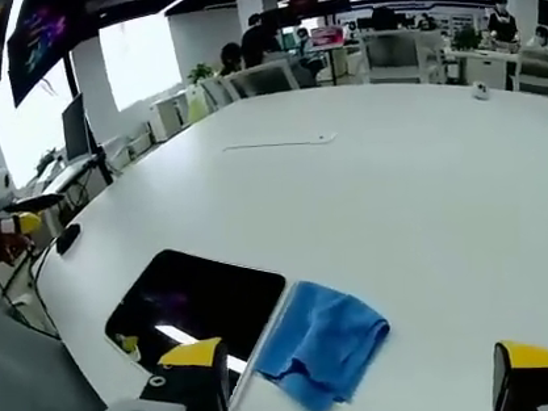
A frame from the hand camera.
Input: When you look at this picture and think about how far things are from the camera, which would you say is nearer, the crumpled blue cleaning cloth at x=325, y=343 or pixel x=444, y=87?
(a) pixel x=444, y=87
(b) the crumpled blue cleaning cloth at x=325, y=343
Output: (b)
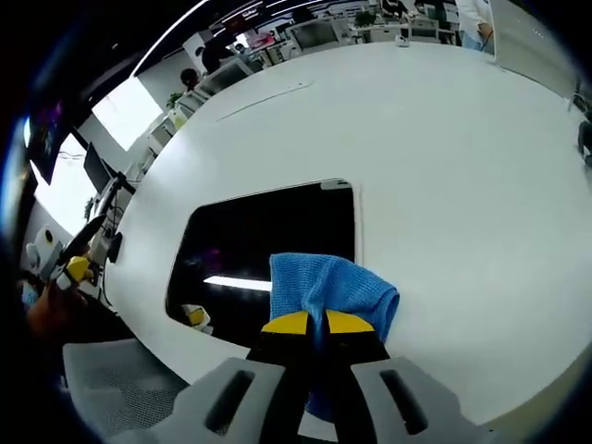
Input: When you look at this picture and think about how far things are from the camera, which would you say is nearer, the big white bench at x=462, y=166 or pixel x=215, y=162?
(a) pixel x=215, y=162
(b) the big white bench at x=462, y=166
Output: (b)
